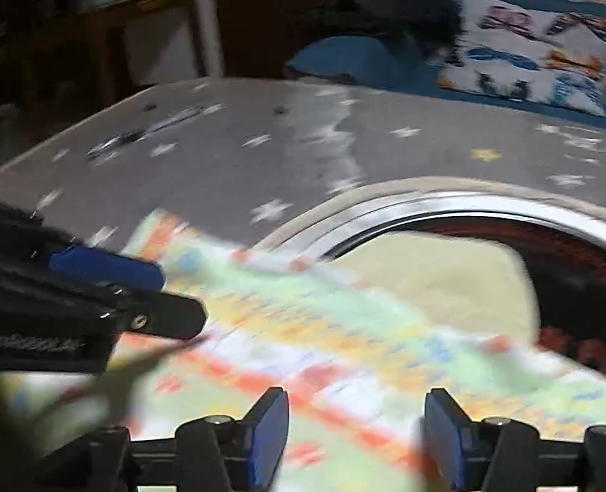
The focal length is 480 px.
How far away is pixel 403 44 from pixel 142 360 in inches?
63.57

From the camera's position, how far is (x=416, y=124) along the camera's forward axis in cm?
46.3

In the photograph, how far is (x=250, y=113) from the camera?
1.763 ft

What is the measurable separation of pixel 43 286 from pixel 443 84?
66.08 inches

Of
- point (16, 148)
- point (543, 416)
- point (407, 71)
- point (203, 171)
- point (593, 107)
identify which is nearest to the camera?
point (543, 416)

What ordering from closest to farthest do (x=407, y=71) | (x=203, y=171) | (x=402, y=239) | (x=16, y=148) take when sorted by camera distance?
(x=402, y=239), (x=203, y=171), (x=407, y=71), (x=16, y=148)

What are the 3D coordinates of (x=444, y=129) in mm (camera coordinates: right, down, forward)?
(136, -115, 449)

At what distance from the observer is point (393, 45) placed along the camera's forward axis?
1510 millimetres

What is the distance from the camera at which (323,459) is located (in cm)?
15.6

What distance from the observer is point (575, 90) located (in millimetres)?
1407

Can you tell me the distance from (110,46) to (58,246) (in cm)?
315.1

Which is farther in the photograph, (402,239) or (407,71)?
(407,71)

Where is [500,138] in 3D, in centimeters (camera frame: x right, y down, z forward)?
(18.2, -10.3, 42.1)

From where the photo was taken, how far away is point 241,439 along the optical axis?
9.6cm

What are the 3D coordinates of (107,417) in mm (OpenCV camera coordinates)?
(-85, 71, 185)

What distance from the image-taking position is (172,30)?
2664 mm

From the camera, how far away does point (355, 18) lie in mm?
1419

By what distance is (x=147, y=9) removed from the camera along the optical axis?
7.197 feet

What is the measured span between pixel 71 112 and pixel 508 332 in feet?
12.232

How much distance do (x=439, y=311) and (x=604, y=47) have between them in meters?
1.697

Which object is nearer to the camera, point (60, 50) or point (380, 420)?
point (380, 420)

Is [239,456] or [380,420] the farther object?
[380,420]

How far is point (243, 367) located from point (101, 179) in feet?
1.045
